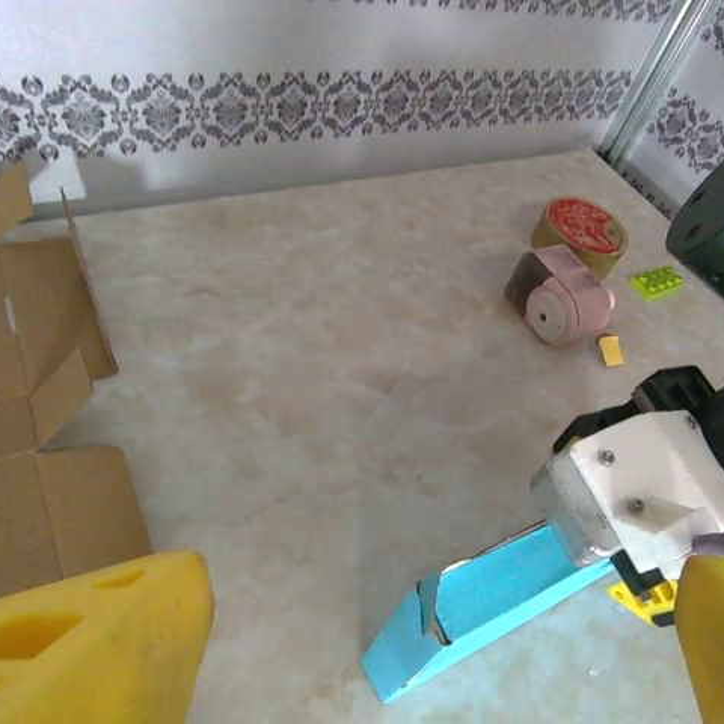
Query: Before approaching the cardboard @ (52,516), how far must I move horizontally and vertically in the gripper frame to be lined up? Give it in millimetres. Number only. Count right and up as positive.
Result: -228, -157
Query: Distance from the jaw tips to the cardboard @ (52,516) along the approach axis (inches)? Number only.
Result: 7.8
